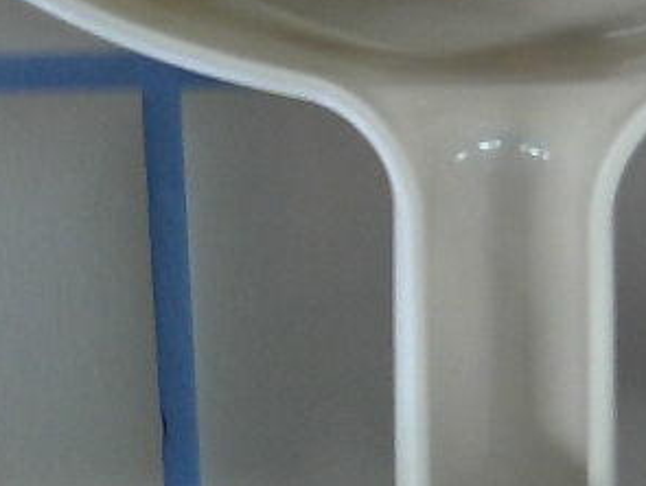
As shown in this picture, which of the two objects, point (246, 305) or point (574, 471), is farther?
point (246, 305)

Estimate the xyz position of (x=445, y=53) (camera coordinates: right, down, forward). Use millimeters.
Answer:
(23, -35, 193)

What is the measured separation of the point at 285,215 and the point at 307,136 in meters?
0.020

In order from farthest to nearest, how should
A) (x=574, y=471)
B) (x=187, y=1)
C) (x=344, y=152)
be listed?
(x=344, y=152)
(x=187, y=1)
(x=574, y=471)

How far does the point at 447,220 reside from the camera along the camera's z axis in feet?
0.472

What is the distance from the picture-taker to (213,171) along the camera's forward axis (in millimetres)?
253

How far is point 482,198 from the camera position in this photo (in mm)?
144

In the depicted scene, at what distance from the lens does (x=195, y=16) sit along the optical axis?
17.8 centimetres

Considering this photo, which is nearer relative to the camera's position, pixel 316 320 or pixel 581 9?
pixel 581 9

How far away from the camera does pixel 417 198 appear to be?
0.144 metres

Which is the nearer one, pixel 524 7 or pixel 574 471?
pixel 574 471

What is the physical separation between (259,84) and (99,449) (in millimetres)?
146

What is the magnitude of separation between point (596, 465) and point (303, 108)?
134 millimetres

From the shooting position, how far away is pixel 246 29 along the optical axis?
18.1 cm

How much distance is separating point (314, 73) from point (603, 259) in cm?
4.9

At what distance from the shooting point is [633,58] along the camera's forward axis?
173 millimetres

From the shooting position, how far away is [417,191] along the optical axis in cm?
14.4

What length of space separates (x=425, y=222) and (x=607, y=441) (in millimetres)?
40

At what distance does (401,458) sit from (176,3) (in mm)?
90

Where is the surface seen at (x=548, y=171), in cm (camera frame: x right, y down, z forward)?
(3.2, -1.0, 14.3)

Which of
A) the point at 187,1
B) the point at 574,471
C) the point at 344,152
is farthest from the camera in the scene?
the point at 344,152

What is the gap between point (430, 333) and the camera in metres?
0.143

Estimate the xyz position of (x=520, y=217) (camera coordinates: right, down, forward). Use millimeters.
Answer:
(28, -4, 143)
